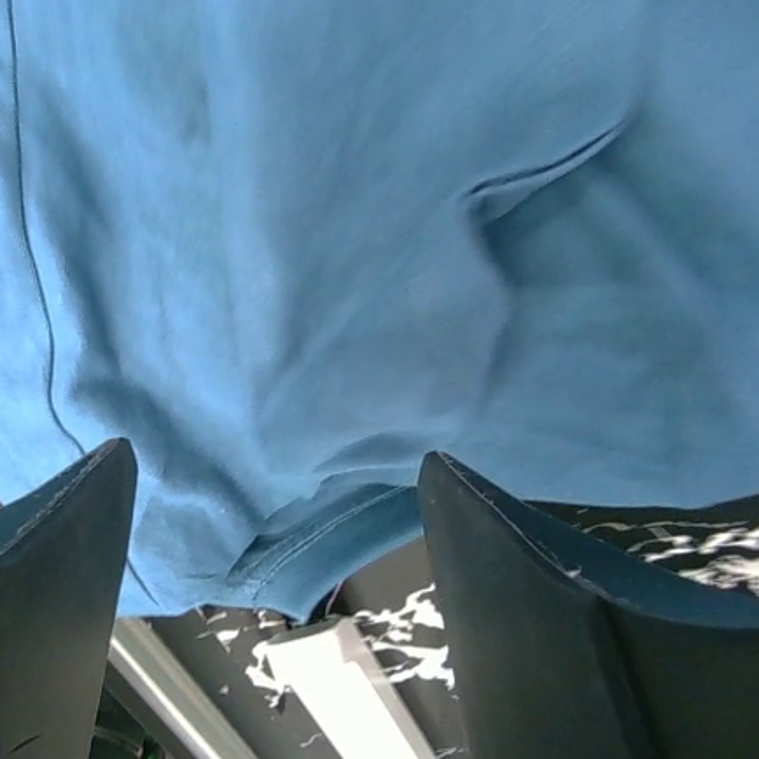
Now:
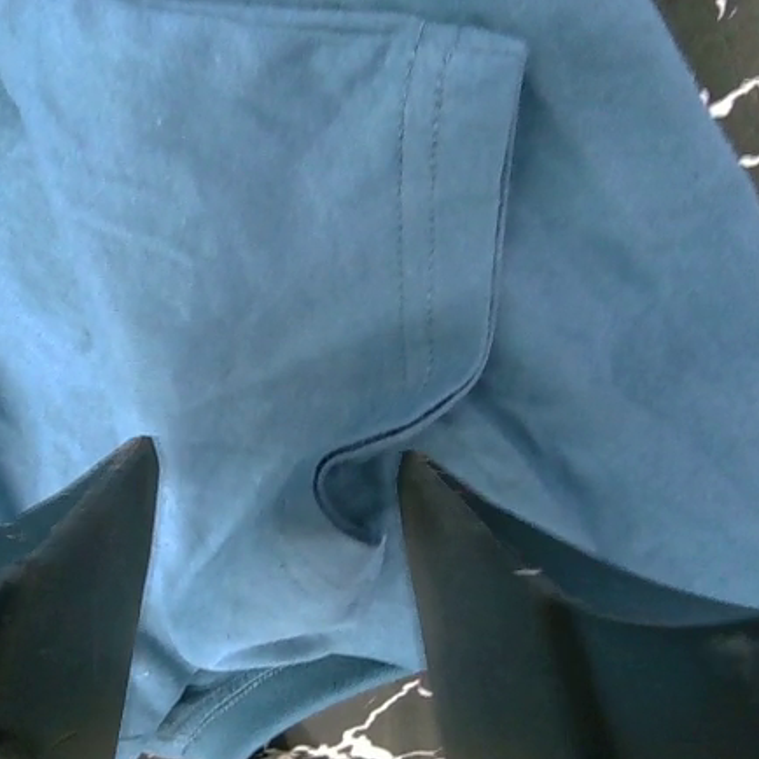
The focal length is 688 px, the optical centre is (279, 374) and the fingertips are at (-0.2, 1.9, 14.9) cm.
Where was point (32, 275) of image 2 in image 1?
[138, 52]
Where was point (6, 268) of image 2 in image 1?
[112, 45]
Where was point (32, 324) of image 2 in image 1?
[133, 111]
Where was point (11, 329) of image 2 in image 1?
[111, 118]
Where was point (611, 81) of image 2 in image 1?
out of view
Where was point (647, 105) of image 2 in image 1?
out of view
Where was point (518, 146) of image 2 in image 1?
out of view
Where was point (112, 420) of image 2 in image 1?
[211, 221]
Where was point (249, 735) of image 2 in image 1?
[326, 573]
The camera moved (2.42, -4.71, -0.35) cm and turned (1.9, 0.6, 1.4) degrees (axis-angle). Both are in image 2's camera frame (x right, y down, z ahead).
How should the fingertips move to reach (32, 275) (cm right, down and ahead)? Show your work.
In image 1: (138, 52)
Lens distortion: small
With the camera's turn undone = (138, 52) rotated by (-1.9, -0.6, -1.4) degrees = (125, 82)
Disparity in y = 82 - 275 = -193 px
Pixels from centre = 82 - 374 = -292 px
Depth = (focal length * move down - pixels from centre * move ahead) / disparity = (688 * (-4.71) - (-292) * (-0.35)) / (-193) = (-3240.48 - 102.2) / (-193) = -3342.68 / (-193) = 17.3 cm
Right of the camera = (x - centre x) * depth / focal length = (32 - 279) * 17.3 / 688 = -6.2 cm
Down from the camera = (y - centre y) * depth / focal length = (275 - 374) * 17.3 / 688 = -2.5 cm
From the fingertips = (right, down, depth) - fingertips = (-6.2, -2.5, 17.3) - (-0.2, 1.9, 14.9) = (-6.0, -4.4, 2.4) cm
Would closing now pinch that exact spot? no
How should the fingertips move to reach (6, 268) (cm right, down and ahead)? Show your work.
In image 1: (112, 45)
Lens distortion: small
With the camera's turn undone = (112, 45) rotated by (-1.9, -0.6, -1.4) degrees = (99, 76)
Disparity in y = 76 - 268 = -192 px
Pixels from centre = 76 - 374 = -298 px
Depth = (focal length * move down - pixels from centre * move ahead) / disparity = (688 * (-4.71) - (-298) * (-0.35)) / (-192) = (-3240.48 - 104.3) / (-192) = -3344.78 / (-192) = 17.4 cm
Right of the camera = (x - centre x) * depth / focal length = (6 - 279) * 17.4 / 688 = -6.9 cm
Down from the camera = (y - centre y) * depth / focal length = (268 - 374) * 17.4 / 688 = -2.7 cm
From the fingertips = (right, down, depth) - fingertips = (-6.9, -2.7, 17.4) - (-0.2, 1.9, 14.9) = (-6.7, -4.6, 2.5) cm
Would closing now pinch that exact spot? no
